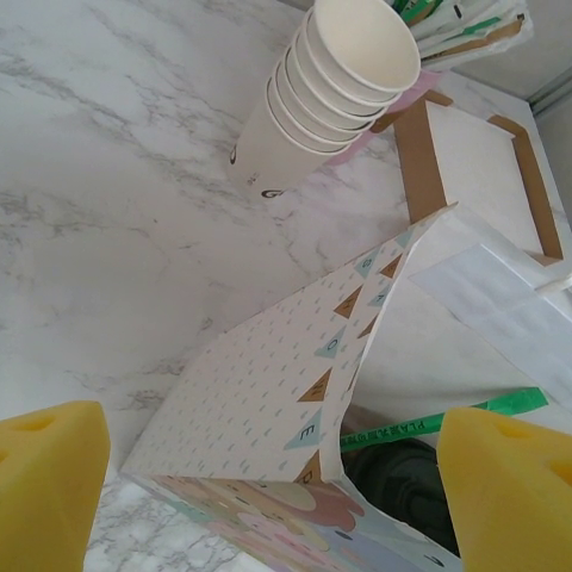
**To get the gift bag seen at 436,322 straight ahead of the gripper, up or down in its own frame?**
down

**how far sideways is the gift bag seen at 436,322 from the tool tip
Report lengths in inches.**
right 3.1 in

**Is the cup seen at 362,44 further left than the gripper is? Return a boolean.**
false

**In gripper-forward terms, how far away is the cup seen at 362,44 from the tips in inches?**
12.0 in

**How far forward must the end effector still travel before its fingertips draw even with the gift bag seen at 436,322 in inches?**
5.0 in

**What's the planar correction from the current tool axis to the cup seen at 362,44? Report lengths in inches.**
right 2.4 in; up 2.4 in

